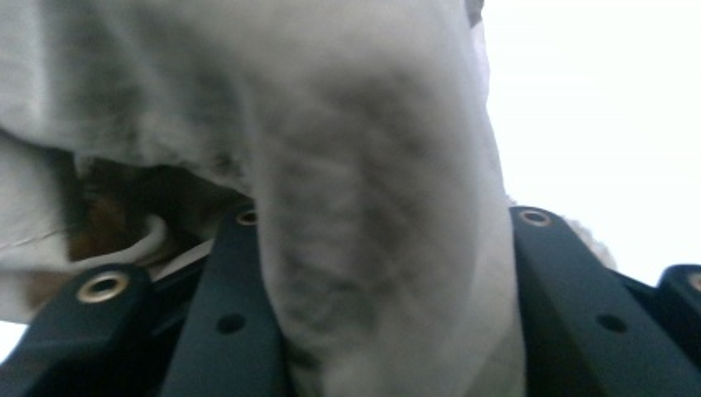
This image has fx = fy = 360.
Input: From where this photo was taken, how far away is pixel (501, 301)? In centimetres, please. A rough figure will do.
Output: about 6 centimetres
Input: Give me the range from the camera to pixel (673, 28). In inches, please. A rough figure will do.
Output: about 8 inches
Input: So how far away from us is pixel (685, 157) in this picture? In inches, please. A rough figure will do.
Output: about 7 inches
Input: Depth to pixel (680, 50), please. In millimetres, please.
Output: about 202 millimetres
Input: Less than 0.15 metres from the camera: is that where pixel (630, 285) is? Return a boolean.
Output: true
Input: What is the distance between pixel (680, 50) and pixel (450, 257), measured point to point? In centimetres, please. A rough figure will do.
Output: about 24 centimetres
